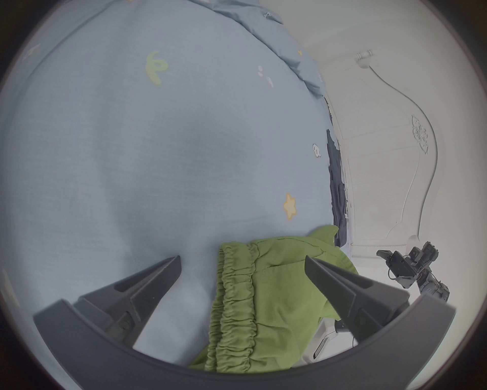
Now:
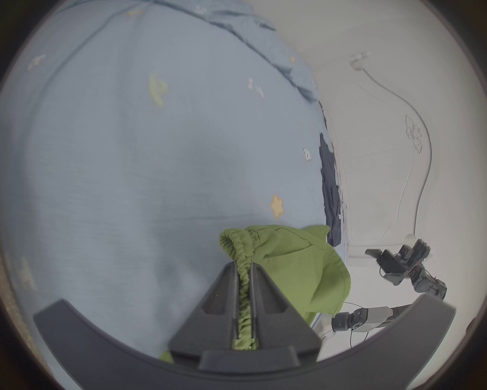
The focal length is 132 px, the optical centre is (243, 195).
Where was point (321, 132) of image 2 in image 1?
[328, 129]
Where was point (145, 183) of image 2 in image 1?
[133, 180]
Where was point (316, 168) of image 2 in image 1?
[325, 165]
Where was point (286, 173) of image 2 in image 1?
[297, 170]
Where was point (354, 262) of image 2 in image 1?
[358, 262]
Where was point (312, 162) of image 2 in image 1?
[321, 159]
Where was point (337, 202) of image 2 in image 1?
[343, 201]
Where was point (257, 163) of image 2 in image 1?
[268, 158]
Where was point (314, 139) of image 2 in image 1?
[322, 135]
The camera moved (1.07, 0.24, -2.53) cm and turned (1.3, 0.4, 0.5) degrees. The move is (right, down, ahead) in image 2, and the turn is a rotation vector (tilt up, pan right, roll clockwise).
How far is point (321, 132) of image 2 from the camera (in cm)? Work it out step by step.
Same point in image 1: (328, 129)
Lens distortion: too large to triangulate
Depth ~ 56.2 cm
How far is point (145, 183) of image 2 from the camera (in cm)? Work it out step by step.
Same point in image 1: (133, 180)
Lens distortion: too large to triangulate
Depth ~ 9.5 cm
